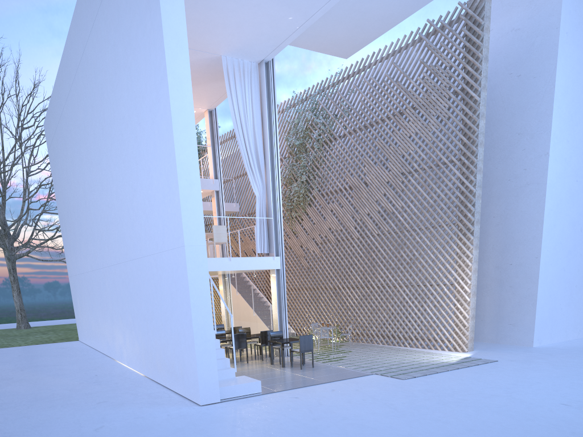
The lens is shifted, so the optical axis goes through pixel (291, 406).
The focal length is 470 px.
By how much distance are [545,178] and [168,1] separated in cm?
495

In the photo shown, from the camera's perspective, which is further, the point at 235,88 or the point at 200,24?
the point at 235,88

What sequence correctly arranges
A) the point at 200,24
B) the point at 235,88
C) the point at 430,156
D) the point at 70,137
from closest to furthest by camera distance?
the point at 200,24, the point at 235,88, the point at 430,156, the point at 70,137

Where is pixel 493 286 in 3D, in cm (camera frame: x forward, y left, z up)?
(699, -301, 180)

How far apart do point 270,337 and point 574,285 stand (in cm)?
454

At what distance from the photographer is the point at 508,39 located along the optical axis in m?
6.17

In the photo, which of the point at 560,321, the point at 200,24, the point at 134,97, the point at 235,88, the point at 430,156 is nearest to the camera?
the point at 134,97

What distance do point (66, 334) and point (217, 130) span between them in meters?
7.31

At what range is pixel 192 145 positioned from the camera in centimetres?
378

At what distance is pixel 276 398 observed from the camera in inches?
174

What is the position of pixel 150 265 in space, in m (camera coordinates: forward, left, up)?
(4.85, 1.46, 1.46)

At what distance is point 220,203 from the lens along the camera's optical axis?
776 cm

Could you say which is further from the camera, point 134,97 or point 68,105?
point 68,105

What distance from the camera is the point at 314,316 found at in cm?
872

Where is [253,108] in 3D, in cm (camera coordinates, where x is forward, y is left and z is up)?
(597, 49, 381)

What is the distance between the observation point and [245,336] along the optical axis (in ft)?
20.7

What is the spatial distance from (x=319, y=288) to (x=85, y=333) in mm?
4896

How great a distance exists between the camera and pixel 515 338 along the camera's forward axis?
6.83 metres

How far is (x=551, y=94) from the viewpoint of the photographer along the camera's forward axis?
19.2 ft

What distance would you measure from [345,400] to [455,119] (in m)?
4.22

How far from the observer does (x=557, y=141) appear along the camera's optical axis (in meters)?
6.02

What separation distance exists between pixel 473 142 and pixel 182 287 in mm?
4298

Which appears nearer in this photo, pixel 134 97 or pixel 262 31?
pixel 134 97
